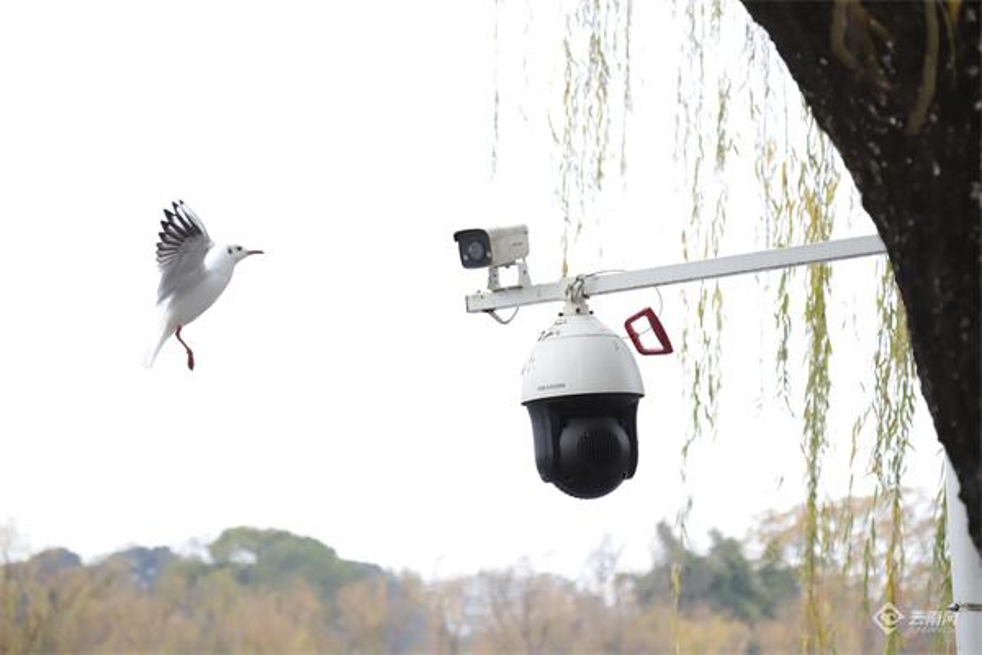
Query: How far away does the metal pole near x=680, y=272 sit from the point where this was shot? Don't use digits.
Result: four hundred sixty-six centimetres
Query: Could you check which is nearer to the camera, point x=828, y=23 or the white dome camera near x=583, y=405?
Result: point x=828, y=23
Query: i need the depth for point x=869, y=121
Don't use digits.
Result: three hundred fifty-six centimetres
Query: What distance separates the metal pole near x=680, y=272 from point x=810, y=43? Don't use digits.
Result: one hundred thirteen centimetres
